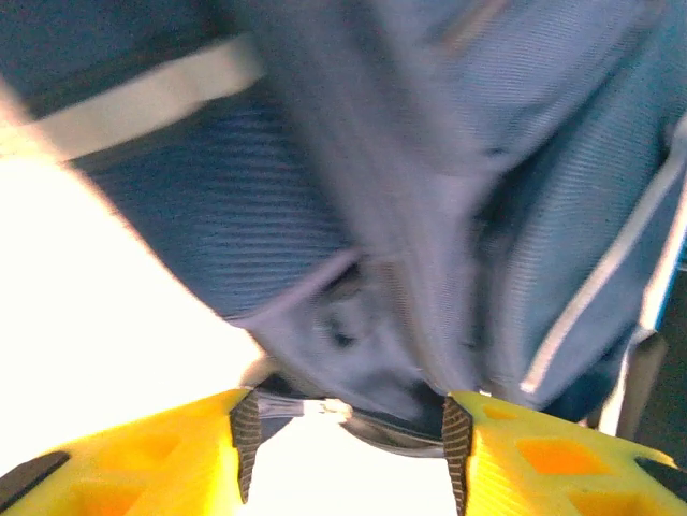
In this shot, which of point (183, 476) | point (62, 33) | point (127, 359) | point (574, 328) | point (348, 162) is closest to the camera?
point (183, 476)

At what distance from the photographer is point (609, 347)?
0.836 ft

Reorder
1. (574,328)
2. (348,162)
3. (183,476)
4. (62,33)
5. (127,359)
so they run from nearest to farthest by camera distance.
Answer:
(183,476) → (62,33) → (348,162) → (127,359) → (574,328)

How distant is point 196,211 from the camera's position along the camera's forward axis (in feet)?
0.36

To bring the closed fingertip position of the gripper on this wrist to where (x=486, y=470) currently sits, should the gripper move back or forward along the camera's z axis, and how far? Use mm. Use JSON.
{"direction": "back", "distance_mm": 24}

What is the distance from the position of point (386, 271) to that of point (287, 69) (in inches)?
2.70

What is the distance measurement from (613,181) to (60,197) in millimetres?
248

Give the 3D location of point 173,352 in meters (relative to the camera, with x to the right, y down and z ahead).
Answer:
(-0.068, 0.038, 0.165)

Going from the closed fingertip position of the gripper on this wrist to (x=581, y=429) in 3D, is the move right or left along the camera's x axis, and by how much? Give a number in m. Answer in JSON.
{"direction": "right", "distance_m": 0.039}

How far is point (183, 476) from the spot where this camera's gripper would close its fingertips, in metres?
0.04

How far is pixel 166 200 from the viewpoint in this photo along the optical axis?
0.355 feet

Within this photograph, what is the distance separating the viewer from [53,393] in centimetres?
14.2

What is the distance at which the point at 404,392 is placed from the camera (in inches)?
7.58

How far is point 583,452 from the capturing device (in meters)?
0.07

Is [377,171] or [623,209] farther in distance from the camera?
[623,209]

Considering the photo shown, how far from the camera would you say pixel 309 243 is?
0.405 ft

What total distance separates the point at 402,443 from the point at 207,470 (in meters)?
0.17

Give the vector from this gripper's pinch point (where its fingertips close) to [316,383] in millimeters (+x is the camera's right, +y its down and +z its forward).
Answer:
(-13, 18, 80)

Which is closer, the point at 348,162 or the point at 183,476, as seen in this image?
the point at 183,476

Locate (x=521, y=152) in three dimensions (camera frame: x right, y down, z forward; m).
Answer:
(0.069, -0.041, 0.161)

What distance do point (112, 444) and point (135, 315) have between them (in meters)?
0.10

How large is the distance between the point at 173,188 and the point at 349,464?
8.08 inches

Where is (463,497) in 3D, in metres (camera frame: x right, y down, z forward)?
(0.024, 0.048, 0.082)

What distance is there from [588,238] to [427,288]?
113mm

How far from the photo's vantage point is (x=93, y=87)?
0.09m

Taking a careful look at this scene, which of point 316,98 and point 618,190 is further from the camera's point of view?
point 618,190

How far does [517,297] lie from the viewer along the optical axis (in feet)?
0.50
